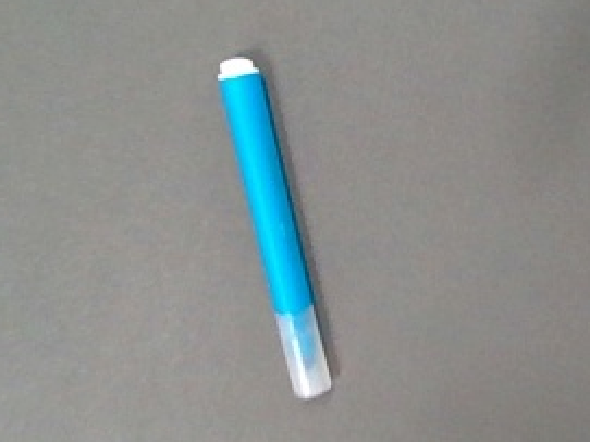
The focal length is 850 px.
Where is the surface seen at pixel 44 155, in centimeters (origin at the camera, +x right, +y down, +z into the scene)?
(-9.6, -2.5, 34.9)

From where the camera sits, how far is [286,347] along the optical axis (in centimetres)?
33.8

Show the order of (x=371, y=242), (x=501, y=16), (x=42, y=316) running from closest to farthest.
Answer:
(x=501, y=16) < (x=371, y=242) < (x=42, y=316)

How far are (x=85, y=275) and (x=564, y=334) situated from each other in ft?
0.64

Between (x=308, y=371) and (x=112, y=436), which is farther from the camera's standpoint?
(x=112, y=436)

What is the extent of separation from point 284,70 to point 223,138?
0.04 meters

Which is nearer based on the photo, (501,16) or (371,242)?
(501,16)

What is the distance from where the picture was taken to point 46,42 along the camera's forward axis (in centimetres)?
34.2

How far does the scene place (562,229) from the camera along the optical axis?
0.32 metres

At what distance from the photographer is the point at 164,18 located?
1.093ft

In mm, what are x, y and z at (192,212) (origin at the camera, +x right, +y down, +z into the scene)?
(-39, -3, 344)

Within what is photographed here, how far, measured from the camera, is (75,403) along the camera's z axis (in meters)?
0.36

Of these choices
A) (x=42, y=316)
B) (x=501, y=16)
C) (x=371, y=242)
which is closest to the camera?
(x=501, y=16)

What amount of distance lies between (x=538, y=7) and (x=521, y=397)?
155 millimetres

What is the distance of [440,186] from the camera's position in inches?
12.88

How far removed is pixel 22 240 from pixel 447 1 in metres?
0.19

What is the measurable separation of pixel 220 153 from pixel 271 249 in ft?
0.14

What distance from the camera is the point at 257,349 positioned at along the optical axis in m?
0.35

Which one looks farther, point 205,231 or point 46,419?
point 46,419

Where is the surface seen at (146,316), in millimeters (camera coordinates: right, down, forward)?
(-58, 39, 353)

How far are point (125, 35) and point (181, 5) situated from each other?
0.03 m

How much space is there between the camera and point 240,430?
0.35 metres

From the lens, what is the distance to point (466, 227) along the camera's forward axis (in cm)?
32.8
